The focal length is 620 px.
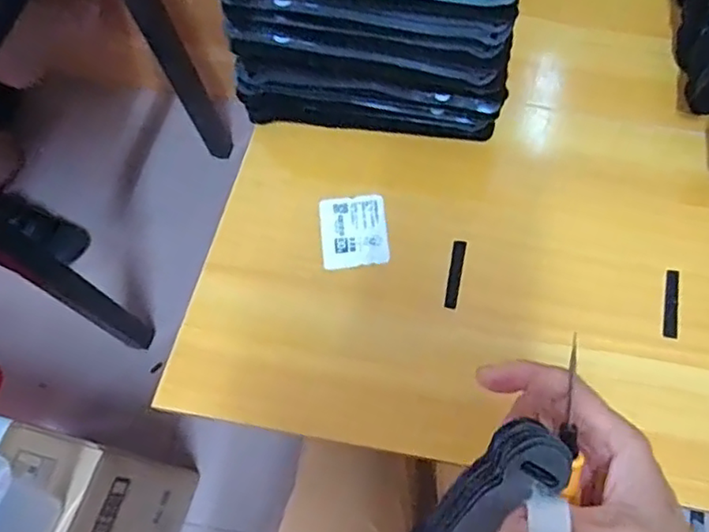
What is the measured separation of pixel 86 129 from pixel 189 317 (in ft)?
2.737

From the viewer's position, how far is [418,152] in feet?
1.644

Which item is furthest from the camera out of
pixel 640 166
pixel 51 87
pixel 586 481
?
pixel 51 87

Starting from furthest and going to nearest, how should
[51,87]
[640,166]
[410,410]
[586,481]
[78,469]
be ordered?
[51,87] > [78,469] > [640,166] > [410,410] > [586,481]

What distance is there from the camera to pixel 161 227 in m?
1.113

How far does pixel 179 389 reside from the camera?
44.2 centimetres

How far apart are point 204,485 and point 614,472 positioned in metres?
0.756

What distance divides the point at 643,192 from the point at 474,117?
14.9cm

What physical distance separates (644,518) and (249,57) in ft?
1.308

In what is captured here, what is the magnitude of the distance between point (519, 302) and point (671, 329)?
11.3 centimetres

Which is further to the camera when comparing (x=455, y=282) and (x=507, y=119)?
(x=507, y=119)

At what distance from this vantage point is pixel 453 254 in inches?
18.31

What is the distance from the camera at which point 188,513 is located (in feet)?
2.953

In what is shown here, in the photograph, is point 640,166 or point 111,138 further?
point 111,138

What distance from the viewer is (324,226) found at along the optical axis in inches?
19.11

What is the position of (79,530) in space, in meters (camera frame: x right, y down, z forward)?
(-0.262, 0.257, 0.656)

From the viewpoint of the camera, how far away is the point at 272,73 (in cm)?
48.4

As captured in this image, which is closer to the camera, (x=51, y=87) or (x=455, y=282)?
(x=455, y=282)

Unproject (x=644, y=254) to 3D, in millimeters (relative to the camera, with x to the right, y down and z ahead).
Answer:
(223, -9, 448)

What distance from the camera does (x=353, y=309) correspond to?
0.456 m

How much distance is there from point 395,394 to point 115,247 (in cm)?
80.4

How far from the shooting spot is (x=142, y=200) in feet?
3.714

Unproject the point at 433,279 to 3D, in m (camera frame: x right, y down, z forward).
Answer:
(0.060, 0.010, 0.457)
